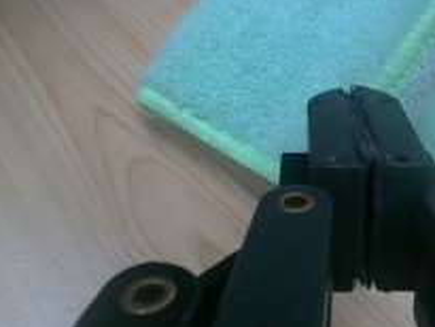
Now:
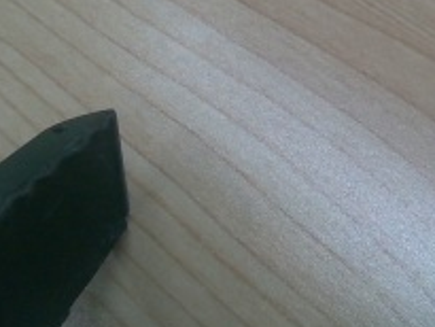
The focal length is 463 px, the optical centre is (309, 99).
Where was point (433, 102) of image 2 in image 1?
out of view
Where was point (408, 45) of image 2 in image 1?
out of view
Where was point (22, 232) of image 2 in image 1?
on the gripper
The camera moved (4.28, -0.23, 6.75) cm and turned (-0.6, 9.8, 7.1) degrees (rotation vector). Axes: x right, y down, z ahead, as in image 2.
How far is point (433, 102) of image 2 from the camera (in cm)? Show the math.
Match in image 1: out of view, so can't triangulate
Depth ≈ 10.7 cm
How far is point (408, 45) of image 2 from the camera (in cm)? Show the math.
Match in image 1: out of view, so can't triangulate
Depth ≈ 11.4 cm
